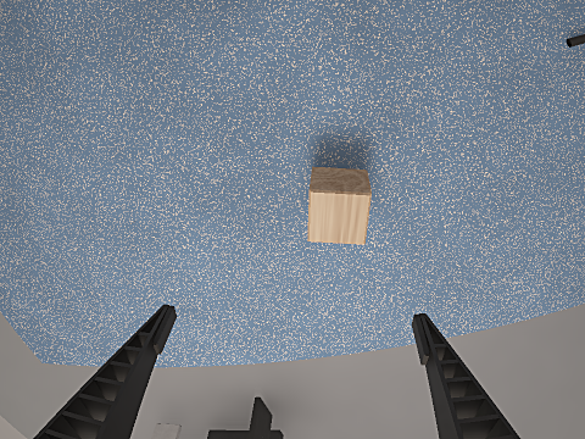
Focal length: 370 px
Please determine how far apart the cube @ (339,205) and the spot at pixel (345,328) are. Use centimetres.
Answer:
Looks like 16.7 cm.
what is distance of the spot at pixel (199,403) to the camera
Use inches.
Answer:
Approximately 79.0 in.
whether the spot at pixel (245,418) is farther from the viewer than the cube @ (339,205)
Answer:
yes
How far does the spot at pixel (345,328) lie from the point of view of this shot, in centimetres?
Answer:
It's about 35.7 cm away.
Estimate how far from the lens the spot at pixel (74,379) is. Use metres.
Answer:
Estimated at 2.115 m.
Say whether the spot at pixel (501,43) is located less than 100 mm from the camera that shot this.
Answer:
no
